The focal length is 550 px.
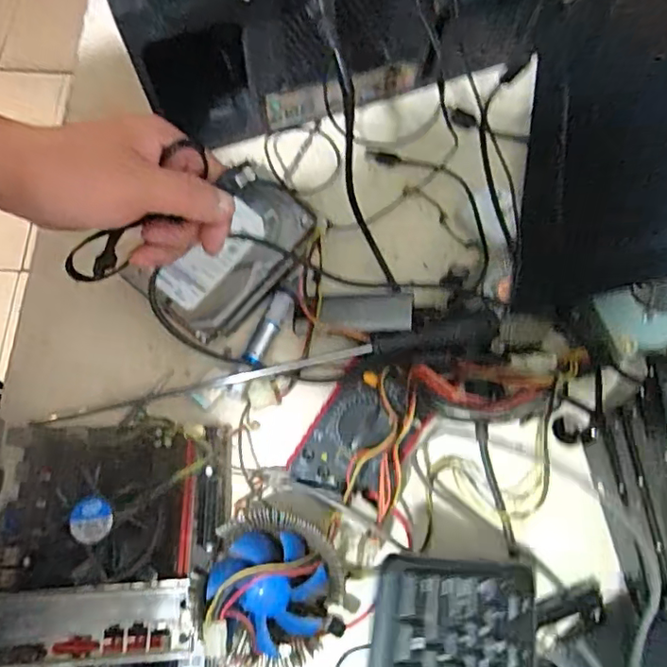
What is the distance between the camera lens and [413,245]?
0.53 metres

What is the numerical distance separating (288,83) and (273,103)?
24 millimetres

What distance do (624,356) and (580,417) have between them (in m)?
0.07

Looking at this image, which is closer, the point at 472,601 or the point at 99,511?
the point at 472,601

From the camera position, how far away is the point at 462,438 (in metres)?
0.47

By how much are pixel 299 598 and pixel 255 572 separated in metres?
0.04

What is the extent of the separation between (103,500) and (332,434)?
0.18m

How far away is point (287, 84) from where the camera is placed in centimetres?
51.4

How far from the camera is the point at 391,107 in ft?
1.90

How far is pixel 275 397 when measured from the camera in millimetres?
484

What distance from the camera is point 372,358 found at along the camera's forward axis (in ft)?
1.51

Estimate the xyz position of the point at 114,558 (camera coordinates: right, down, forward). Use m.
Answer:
(-0.158, 0.162, 0.398)

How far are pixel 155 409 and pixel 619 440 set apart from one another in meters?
0.37

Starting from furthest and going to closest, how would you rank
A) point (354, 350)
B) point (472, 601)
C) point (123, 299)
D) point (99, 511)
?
point (123, 299) → point (354, 350) → point (99, 511) → point (472, 601)

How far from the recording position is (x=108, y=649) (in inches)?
15.42

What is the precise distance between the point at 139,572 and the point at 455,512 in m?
0.25

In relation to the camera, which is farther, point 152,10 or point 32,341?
point 32,341

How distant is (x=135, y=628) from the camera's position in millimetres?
397

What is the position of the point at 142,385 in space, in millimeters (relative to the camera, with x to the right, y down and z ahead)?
(-169, 46, 488)

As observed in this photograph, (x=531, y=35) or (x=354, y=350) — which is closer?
(x=354, y=350)

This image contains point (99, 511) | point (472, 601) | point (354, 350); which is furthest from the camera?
point (354, 350)

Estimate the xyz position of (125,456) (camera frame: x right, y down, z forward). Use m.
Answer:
(-0.169, 0.100, 0.449)

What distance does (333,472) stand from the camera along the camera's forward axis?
0.45m
